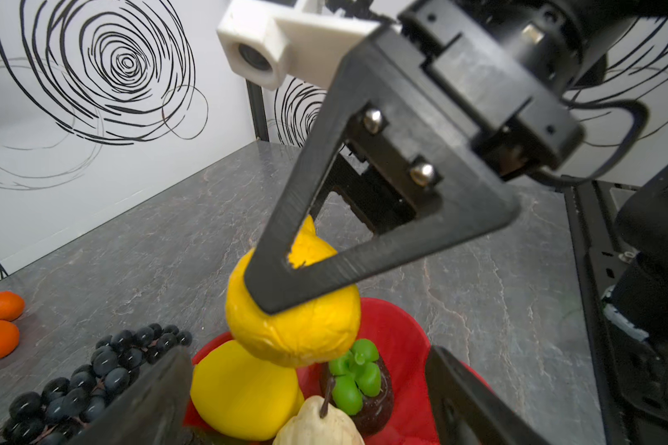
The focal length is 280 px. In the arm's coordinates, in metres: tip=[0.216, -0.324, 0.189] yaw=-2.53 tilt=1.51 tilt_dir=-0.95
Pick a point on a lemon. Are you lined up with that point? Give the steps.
Lemon: at (305, 336)
Spot straight below the gripper: (310, 355)
Gap right in the picture ≈ -0.001 m
Gap up in the picture ≈ 0.002 m
Picture right, in the arm's axes = (cos(yaw), sin(yaw)) = (cos(-2.53), sin(-2.53)) = (-0.819, -0.574)
Picture up, in the arm's axes = (-sin(yaw), cos(yaw)) = (0.574, -0.819)
Move = gap right × picture right + gap up × picture up = -0.001 × (-0.819, -0.574) + 0.002 × (0.574, -0.819) = (0.002, -0.001) m
New position = tip + move = (0.216, -0.324) + (0.002, -0.001) = (0.218, -0.325) m
Length of the move = √(0.002² + (-0.001)²) = 0.002 m
Lined up (within 0.02 m)? 0.002 < 0.02, so yes
